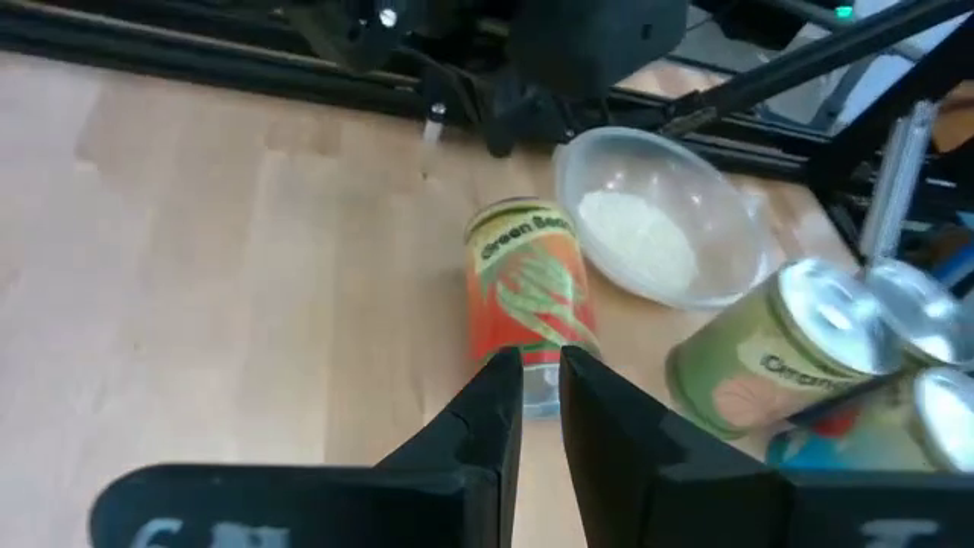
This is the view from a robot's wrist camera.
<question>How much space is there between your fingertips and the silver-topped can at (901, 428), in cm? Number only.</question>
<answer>22.0</answer>
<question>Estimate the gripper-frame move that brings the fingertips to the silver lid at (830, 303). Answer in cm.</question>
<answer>15.9 right; 4.0 down; 12.9 forward</answer>
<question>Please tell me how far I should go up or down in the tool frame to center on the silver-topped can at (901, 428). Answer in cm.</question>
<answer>8.7 down</answer>
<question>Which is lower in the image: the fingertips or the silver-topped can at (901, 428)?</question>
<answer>the silver-topped can at (901, 428)</answer>
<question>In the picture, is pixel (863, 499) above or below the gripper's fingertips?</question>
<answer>below</answer>
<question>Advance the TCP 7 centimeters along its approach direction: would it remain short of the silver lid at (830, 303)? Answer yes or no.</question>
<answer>yes</answer>
